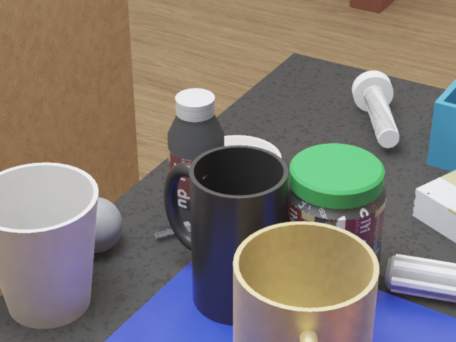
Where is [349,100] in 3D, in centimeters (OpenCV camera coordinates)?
(12.0, -7.0, 94.6)

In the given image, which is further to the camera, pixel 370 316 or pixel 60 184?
pixel 60 184

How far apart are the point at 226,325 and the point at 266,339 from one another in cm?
11.9

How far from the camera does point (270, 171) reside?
66.0cm

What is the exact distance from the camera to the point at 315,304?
2.072 feet

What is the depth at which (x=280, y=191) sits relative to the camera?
62.2 centimetres

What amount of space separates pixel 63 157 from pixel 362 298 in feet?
2.087

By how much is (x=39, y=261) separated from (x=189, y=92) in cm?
18.9

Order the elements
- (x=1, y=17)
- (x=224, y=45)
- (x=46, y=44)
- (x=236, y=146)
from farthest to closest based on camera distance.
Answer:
(x=224, y=45) > (x=46, y=44) > (x=1, y=17) > (x=236, y=146)

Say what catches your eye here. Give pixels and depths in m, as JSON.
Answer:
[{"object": "mug", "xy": [224, 216], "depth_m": 0.617}, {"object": "cup", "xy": [48, 255], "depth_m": 0.620}]

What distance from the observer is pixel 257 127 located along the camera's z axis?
2.954ft

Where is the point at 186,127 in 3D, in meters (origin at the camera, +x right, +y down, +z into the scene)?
(-0.032, -0.033, 0.727)

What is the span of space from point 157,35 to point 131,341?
7.644 feet

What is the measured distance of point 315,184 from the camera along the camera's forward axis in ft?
2.070

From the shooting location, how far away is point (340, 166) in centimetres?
64.9

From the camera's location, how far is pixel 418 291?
68.2 centimetres

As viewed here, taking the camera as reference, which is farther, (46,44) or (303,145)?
(46,44)

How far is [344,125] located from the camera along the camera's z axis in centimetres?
90.3
